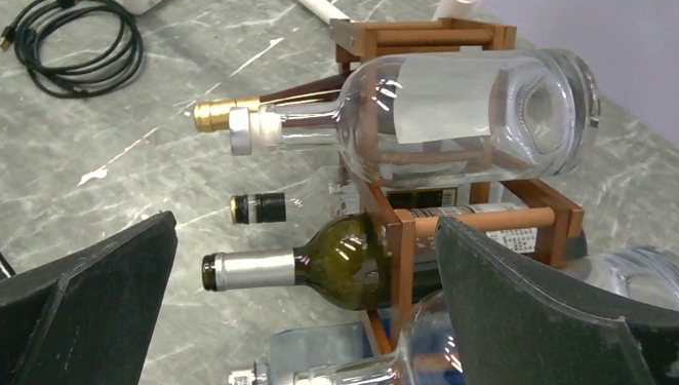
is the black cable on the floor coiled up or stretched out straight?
the black cable is coiled up in loops.

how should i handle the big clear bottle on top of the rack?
grip it gently but securely and lift it slowly, since it looks like glass and could knock against the other bottles.

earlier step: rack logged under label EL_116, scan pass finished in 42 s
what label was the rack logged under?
the rack was logged under label EL_116.

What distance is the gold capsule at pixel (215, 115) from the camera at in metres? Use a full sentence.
Relative to the camera, the gold capsule at pixel (215, 115) sits at a depth of 0.404 metres.

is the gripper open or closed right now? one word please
open

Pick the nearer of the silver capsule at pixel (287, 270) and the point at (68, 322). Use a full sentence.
Comparing the silver capsule at pixel (287, 270) and the point at (68, 322), the smaller distance from the camera belongs to the point at (68, 322).

